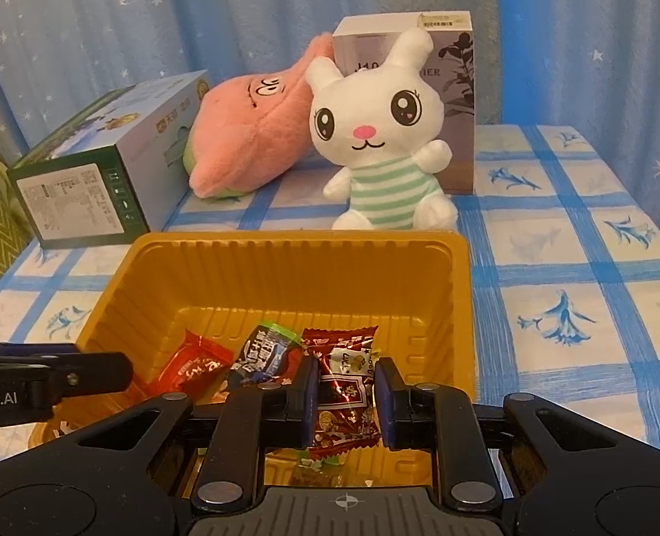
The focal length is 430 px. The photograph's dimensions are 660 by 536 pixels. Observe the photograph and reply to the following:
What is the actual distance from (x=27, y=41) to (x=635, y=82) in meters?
1.32

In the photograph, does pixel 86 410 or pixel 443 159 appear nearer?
pixel 86 410

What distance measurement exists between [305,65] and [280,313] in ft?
0.84

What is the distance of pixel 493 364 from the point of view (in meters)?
0.29

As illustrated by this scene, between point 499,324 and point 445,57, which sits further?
point 445,57

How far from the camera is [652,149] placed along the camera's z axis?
50.7 cm

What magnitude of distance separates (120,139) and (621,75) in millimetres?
652

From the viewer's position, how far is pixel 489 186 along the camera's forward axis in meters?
0.46

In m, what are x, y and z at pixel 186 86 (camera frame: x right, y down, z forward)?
(-0.199, -0.247, 0.534)

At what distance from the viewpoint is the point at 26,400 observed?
4.66 inches

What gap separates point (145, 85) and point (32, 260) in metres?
0.32

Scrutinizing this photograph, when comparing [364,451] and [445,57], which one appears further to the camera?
[445,57]

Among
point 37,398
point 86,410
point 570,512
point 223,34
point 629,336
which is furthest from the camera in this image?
point 223,34

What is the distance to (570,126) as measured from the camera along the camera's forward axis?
1.829ft

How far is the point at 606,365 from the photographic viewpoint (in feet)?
0.88

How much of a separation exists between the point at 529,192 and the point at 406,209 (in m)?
0.17

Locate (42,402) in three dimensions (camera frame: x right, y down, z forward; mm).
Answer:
(-104, 49, 125)

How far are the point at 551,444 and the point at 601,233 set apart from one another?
0.39 metres

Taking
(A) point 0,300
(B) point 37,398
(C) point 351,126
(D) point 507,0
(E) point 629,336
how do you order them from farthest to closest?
(D) point 507,0 → (A) point 0,300 → (C) point 351,126 → (E) point 629,336 → (B) point 37,398

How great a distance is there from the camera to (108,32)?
0.70 m

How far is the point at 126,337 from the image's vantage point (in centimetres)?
31.5

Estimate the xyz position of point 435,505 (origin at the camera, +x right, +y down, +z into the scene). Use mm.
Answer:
(15, 35, 55)

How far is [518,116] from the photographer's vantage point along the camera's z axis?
574mm
